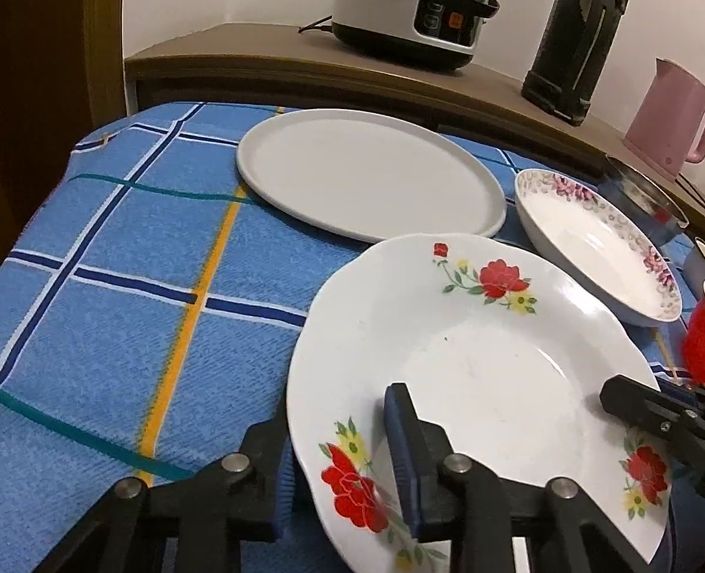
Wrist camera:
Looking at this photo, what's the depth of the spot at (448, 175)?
10.9 in from the camera.
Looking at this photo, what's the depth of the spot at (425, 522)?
2.4 in from the camera.
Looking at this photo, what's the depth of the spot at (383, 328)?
5.3 in from the camera.
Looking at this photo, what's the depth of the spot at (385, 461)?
4.2 in from the camera.
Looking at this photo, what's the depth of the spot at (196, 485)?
2.6 in from the camera.
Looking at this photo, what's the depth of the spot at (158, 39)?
14.1 in from the camera.
